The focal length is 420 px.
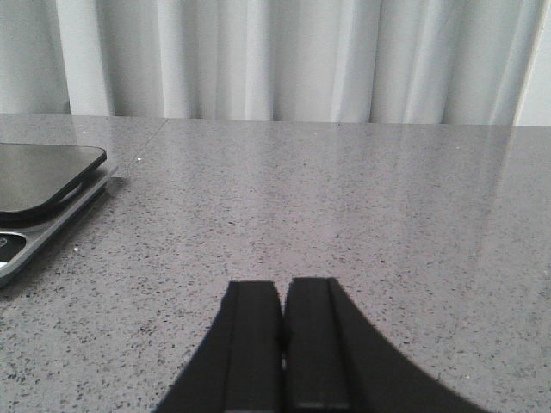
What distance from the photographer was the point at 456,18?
648mm

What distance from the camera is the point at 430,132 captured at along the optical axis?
0.656 meters

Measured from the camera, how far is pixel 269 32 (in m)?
0.645

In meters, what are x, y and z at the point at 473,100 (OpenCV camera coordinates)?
(0.335, -0.161, 0.713)

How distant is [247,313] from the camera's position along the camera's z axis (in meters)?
0.091

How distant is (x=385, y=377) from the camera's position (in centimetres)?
6.7

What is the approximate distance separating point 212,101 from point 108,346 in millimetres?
534

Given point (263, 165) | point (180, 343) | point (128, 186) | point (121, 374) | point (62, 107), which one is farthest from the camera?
point (62, 107)

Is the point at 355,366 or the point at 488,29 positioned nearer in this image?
the point at 355,366

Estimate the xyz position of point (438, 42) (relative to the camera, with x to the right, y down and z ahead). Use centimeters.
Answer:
(25.5, -23.6, 65.6)

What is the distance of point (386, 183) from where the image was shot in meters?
0.454

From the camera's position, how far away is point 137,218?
1.184ft

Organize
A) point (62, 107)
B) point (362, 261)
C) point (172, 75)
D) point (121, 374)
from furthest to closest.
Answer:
point (62, 107) > point (172, 75) > point (362, 261) > point (121, 374)

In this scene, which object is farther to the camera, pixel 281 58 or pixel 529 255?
pixel 281 58

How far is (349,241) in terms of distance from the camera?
0.337m

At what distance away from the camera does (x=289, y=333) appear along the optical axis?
86 mm

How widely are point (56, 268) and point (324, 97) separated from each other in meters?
0.521

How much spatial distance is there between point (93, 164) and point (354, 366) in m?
0.352

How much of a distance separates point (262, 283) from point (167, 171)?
1.253 ft

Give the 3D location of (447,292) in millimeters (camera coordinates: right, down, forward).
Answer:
(114, 63, 280)

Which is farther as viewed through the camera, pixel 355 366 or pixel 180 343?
pixel 180 343

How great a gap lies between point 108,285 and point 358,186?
0.876 feet

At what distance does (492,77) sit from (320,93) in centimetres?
27.9
